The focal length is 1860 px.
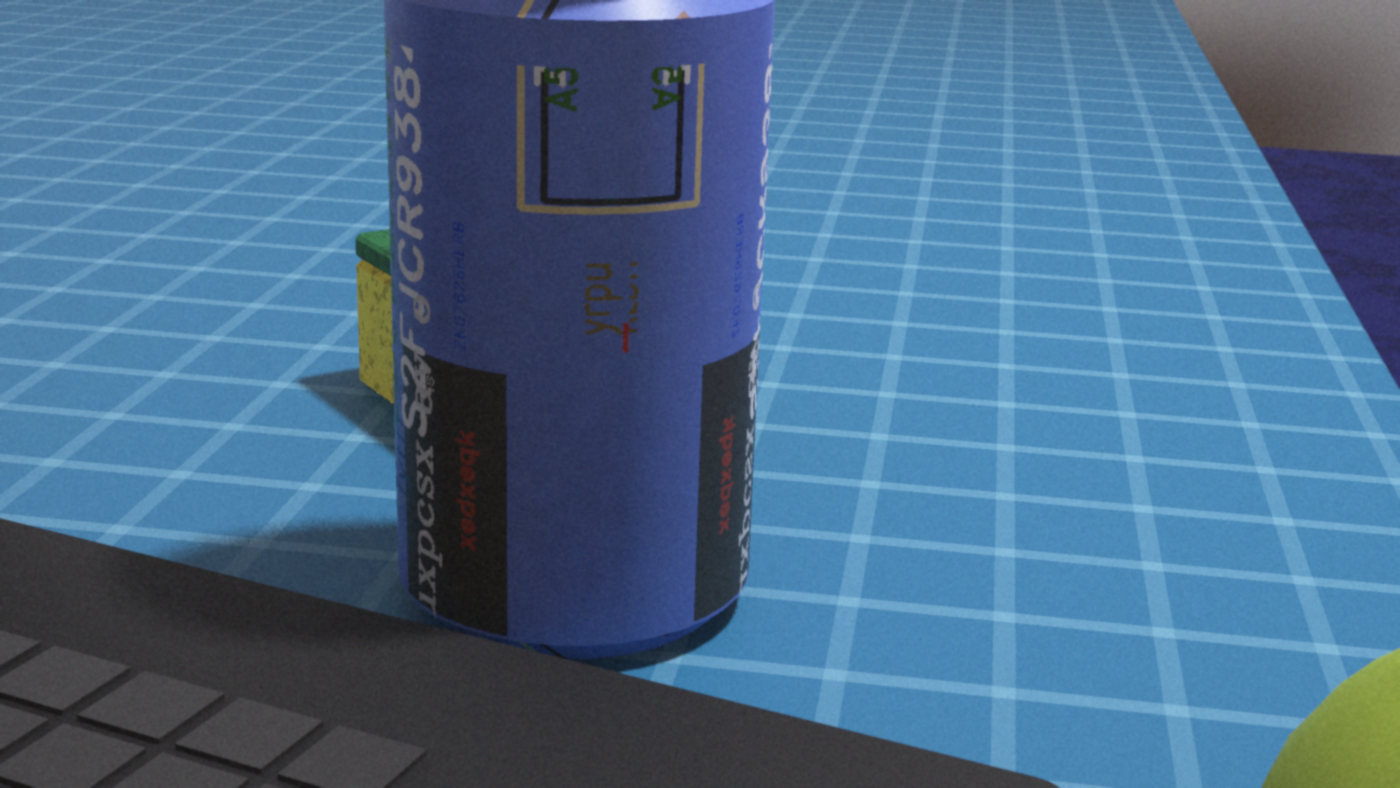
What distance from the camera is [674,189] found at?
310 mm

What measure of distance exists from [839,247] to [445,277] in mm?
310

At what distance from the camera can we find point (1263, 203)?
0.689 m

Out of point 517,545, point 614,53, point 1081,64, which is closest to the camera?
point 614,53

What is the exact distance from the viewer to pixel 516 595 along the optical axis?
0.331m

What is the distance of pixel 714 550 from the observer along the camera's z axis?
34.2 cm

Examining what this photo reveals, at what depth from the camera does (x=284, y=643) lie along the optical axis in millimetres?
318

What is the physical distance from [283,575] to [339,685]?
2.75 inches

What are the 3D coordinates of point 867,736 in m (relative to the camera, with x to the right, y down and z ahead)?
(0.027, 0.054, 0.296)

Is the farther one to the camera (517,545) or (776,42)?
(776,42)

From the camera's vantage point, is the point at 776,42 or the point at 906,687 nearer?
the point at 906,687

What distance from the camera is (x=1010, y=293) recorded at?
570 mm

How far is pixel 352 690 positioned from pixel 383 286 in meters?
0.165

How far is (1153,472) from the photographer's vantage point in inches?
17.18

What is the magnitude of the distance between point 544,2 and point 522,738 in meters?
0.117

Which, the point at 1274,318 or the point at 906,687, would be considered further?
the point at 1274,318

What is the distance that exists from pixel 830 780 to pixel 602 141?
0.108 m

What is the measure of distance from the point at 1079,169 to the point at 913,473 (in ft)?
1.097

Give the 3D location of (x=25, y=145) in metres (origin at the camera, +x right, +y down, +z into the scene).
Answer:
(-0.258, -0.095, 0.712)

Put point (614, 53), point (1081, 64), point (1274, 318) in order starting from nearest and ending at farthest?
point (614, 53) < point (1274, 318) < point (1081, 64)

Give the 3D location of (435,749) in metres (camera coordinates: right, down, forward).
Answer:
(-0.041, 0.055, 0.288)

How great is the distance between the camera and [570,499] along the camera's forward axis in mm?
324

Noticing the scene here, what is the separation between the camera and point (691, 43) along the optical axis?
0.303 metres
